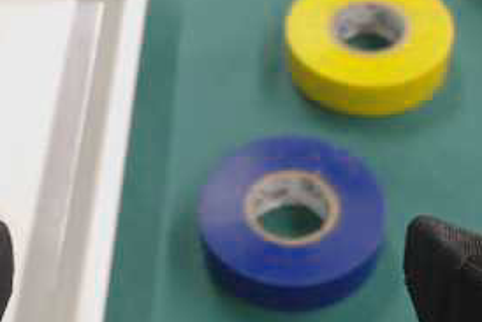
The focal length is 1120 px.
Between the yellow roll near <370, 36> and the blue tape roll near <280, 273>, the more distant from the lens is the yellow roll.
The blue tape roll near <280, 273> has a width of 3 inches.
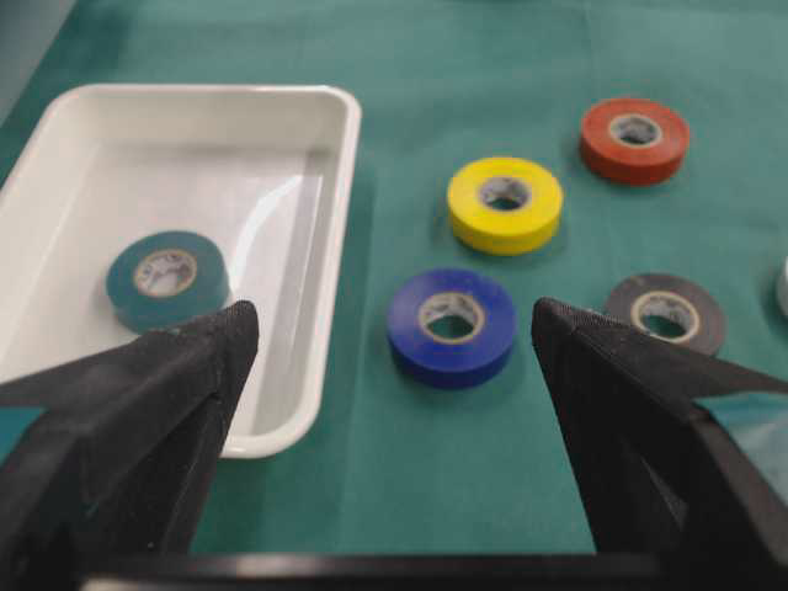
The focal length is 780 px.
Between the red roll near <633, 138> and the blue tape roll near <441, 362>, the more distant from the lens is the red roll.
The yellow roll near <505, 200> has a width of 3 inches.
